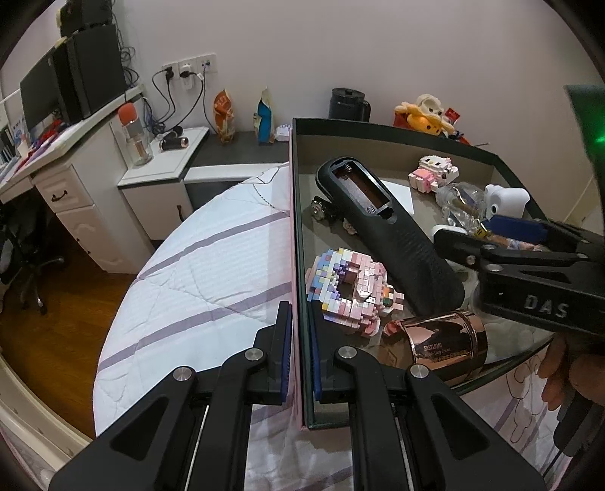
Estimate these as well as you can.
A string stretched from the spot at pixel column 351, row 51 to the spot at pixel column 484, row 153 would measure 801 millimetres.
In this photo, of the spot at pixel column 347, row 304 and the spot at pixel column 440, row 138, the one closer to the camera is the spot at pixel column 347, row 304.
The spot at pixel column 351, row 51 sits 665 millimetres from the camera.
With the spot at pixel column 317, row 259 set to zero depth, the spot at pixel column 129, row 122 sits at 439 millimetres.
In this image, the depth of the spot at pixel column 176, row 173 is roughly 707 millimetres.
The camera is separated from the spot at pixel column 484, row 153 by 215 millimetres.
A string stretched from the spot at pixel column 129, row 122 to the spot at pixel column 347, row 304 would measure 924 millimetres.
